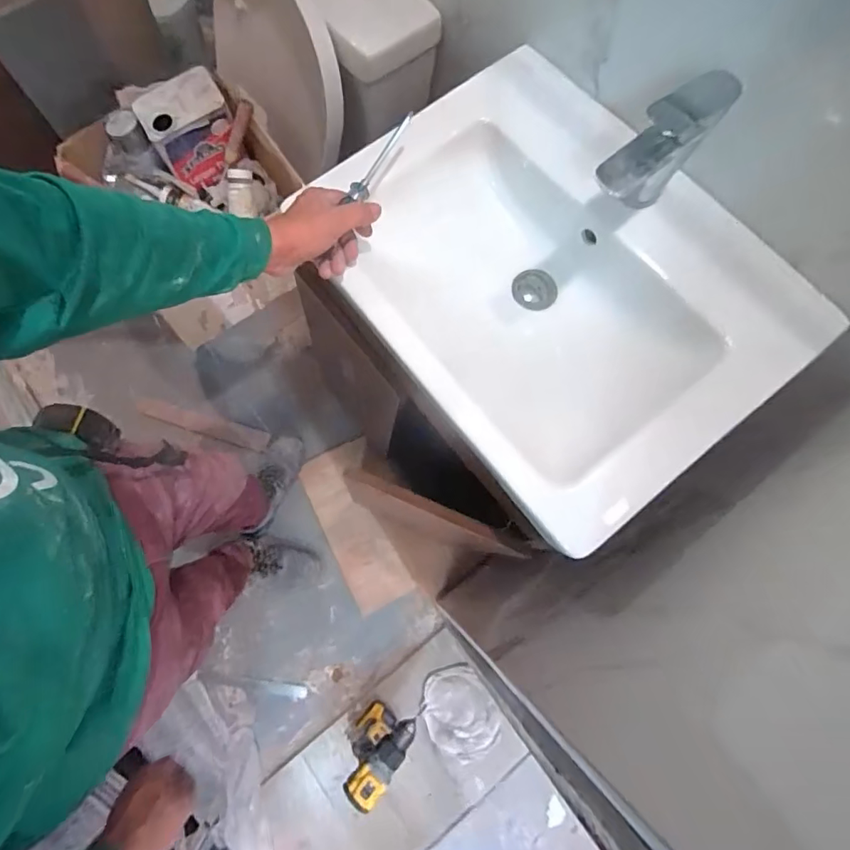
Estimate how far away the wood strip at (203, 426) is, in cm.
140.1
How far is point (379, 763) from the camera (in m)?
1.026
